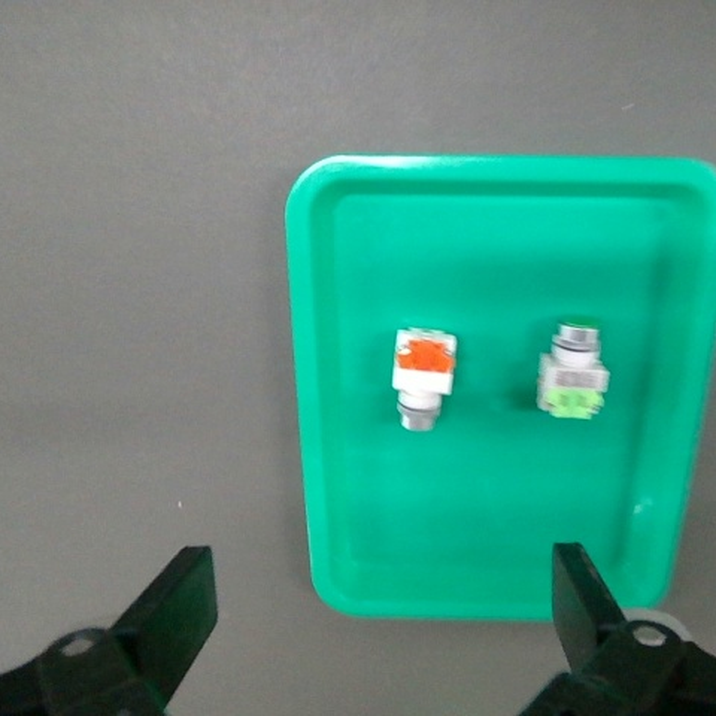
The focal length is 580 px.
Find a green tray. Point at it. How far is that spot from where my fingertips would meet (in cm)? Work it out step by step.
Where the fingertips would meet: at (385, 582), depth: about 16.4 cm
Green tray: at (507, 187), depth: about 34.6 cm
Ahead = object depth - fingertip depth = 34.6 - 16.4 = 18.2 cm
Right of the fingertips: about 6.2 cm
Down from the fingertips: about -16.8 cm
Total distance = sqrt(ahead^2 + right^2 + down^2) = sqrt(18.2^2 + 6.2^2 + (-16.8)^2) = 25.5 cm
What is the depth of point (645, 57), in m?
0.33
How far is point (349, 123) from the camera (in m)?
0.35
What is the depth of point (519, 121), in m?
0.35
